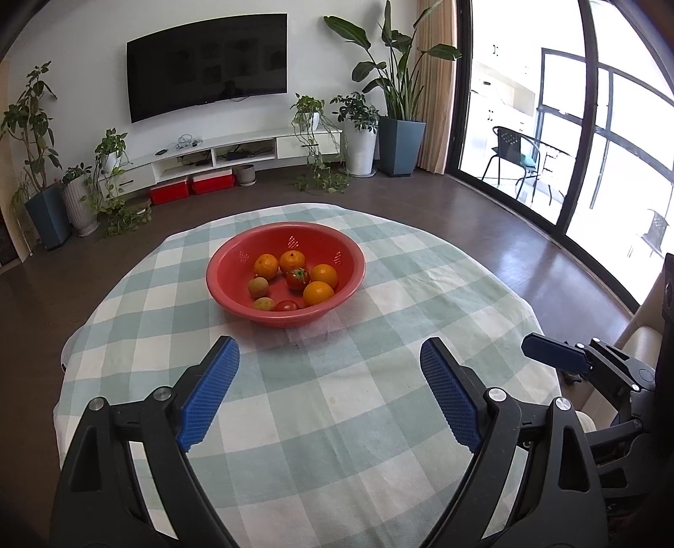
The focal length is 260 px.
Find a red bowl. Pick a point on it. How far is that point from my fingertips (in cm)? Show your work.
Where the fingertips would meet: pixel (328, 338), depth ≈ 13.1 cm
Red bowl: pixel (321, 244), depth ≈ 38.1 cm
Forward = object depth - fingertip depth = 38.1 - 13.1 = 25.0 cm
Right of the fingertips ≈ -1.0 cm
Down from the fingertips ≈ -7.3 cm
Distance = √(forward² + right² + down²) = √(25.0² + (-1.0)² + (-7.3)²) = 26.1 cm
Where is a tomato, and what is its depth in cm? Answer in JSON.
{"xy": [298, 278], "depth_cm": 33.4}
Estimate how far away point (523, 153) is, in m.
1.798
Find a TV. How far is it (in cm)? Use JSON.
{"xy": [228, 57], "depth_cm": 142.7}
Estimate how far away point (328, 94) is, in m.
1.918
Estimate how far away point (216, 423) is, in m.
0.202
